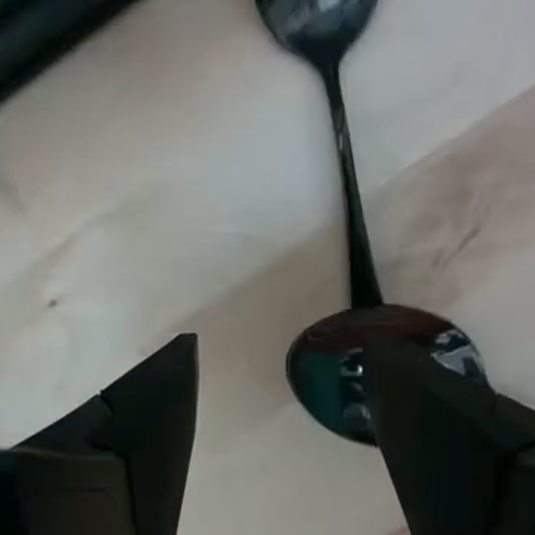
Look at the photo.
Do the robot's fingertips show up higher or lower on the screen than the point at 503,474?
higher

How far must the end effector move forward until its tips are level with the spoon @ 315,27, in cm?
5.8

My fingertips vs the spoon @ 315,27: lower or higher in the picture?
lower

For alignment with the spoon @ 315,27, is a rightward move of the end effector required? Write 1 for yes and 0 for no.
1

